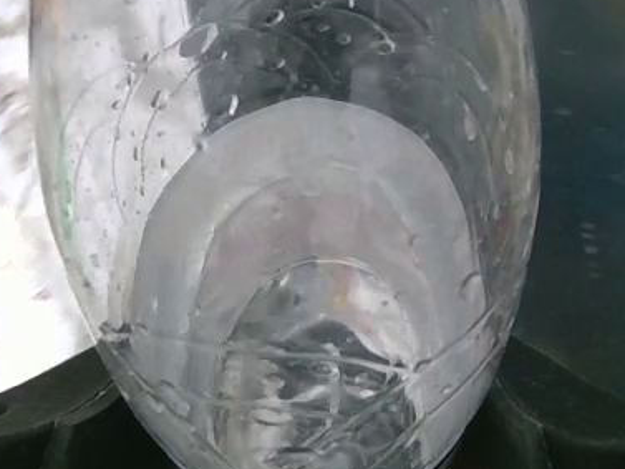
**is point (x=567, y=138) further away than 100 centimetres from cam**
no

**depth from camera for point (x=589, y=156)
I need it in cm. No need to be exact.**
~40 centimetres

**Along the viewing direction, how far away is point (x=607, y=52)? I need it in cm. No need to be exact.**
~43 centimetres

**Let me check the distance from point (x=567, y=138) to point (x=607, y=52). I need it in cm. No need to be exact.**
~8 centimetres

